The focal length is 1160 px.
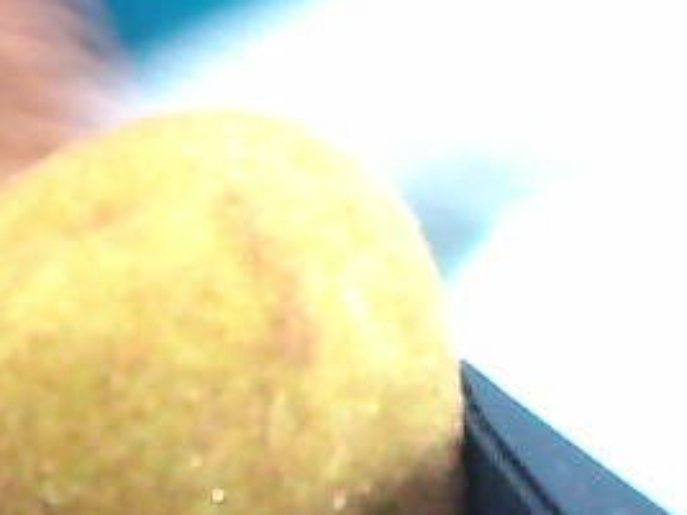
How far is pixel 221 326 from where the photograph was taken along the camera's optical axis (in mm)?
92

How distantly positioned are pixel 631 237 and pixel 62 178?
25.8 centimetres

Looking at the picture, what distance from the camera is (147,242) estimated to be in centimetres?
9.4

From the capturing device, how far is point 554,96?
330mm

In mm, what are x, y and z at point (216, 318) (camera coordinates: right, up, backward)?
(-10, -5, -92)

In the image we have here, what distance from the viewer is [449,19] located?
12.55 inches

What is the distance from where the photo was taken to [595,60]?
1.100 feet

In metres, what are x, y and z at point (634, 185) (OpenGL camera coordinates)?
(0.080, 0.021, -0.338)

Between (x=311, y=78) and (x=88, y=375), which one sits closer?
(x=88, y=375)

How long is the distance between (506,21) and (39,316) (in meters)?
0.254

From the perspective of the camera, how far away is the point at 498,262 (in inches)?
12.62

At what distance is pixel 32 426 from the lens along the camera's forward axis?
90mm

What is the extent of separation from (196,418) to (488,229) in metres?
0.236

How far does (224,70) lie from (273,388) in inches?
8.31

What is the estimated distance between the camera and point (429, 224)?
314 millimetres

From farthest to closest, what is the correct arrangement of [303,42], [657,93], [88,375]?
1. [657,93]
2. [303,42]
3. [88,375]

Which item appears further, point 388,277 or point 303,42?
point 303,42

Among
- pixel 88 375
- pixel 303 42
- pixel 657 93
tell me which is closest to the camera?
pixel 88 375

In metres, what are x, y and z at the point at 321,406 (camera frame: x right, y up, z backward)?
(-0.002, -0.012, -0.094)

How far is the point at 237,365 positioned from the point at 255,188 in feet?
0.052

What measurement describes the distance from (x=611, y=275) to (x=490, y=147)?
0.049 m

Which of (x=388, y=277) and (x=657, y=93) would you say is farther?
(x=657, y=93)

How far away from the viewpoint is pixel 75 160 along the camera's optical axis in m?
0.102
